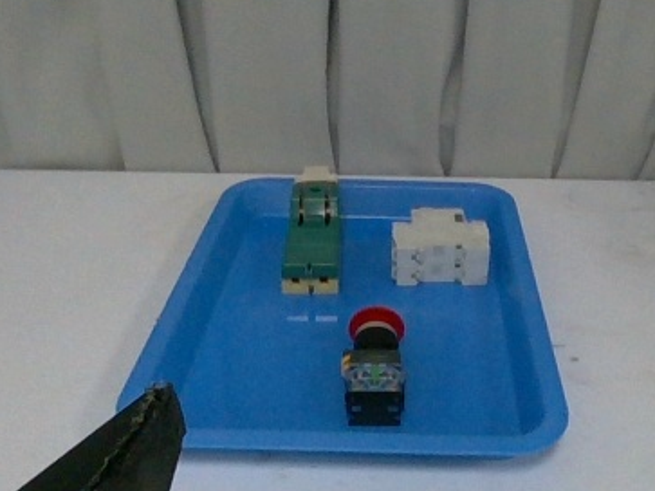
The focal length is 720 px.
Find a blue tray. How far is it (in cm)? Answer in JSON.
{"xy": [246, 351], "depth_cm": 52.1}
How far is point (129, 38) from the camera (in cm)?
65.3
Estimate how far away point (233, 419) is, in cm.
46.4
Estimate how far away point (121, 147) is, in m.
0.723
